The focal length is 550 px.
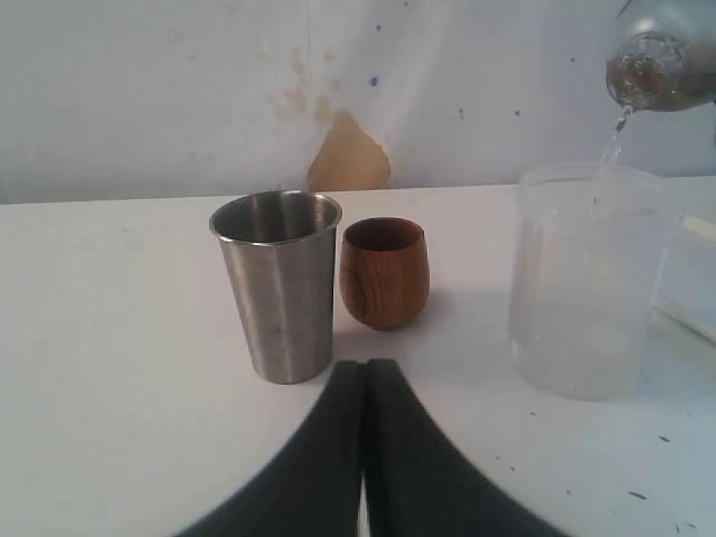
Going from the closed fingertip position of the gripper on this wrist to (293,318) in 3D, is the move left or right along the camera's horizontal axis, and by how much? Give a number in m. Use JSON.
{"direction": "left", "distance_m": 0.044}

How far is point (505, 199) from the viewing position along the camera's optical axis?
0.71 meters

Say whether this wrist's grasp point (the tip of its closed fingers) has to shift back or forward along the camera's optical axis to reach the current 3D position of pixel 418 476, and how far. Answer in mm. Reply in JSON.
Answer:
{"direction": "back", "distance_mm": 46}

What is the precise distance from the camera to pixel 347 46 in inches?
26.08

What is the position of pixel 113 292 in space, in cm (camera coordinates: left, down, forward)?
(23.1, 4.7, 52.9)

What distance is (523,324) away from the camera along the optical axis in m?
0.39

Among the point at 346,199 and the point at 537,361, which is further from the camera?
the point at 346,199

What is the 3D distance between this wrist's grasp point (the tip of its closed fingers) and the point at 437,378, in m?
0.30

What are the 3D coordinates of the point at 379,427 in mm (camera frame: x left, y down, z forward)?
(-4, 30, 90)

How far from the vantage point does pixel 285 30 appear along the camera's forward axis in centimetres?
65.1

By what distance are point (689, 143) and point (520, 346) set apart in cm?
51.4

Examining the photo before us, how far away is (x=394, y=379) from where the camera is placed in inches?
4.14

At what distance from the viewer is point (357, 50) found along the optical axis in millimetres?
665

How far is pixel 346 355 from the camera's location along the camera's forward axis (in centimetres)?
43.6

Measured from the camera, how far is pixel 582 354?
36.8 centimetres

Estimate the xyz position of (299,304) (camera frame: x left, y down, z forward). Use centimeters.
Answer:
(3.8, 4.1, 36.6)

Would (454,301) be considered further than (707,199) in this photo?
No

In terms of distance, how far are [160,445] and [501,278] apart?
33.6cm

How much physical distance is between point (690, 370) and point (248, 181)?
552 millimetres

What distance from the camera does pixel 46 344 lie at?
1.507 ft

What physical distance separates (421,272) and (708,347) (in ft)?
0.75

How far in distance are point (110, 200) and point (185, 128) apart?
0.14m

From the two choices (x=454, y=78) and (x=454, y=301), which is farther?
(x=454, y=78)

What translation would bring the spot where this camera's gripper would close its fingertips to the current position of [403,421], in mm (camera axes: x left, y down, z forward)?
(-6, -3, -31)

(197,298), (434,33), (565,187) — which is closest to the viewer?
(565,187)

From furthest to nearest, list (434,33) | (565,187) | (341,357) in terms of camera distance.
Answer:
(434,33) → (341,357) → (565,187)

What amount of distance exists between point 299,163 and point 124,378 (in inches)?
15.65
